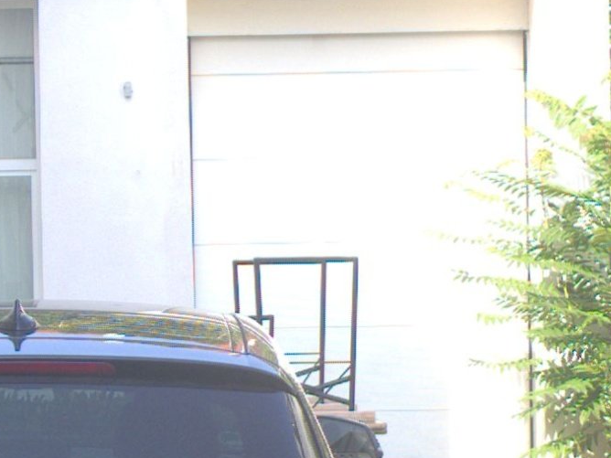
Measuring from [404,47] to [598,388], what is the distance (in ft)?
9.98

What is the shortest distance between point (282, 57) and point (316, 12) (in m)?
0.42

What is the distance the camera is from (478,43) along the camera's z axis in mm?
22807

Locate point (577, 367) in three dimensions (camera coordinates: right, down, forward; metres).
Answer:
(1.90, 0.97, 22.02)

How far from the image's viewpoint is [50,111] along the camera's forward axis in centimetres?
2263

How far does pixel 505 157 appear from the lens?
22798mm

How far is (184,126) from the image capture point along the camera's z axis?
866 inches

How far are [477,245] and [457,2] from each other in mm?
1750

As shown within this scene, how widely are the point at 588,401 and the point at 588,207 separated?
1.35 metres

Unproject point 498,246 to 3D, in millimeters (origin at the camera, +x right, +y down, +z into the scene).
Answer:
(1391, 123, 22797)

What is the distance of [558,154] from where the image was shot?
22456 mm

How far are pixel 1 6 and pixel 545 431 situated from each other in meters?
4.97

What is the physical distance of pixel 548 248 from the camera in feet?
72.9

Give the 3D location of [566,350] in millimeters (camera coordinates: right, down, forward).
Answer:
(1870, 866, 22608)

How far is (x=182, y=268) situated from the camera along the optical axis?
72.1 ft

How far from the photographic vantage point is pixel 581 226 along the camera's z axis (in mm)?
22050

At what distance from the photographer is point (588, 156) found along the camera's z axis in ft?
72.4

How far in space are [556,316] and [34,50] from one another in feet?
13.8
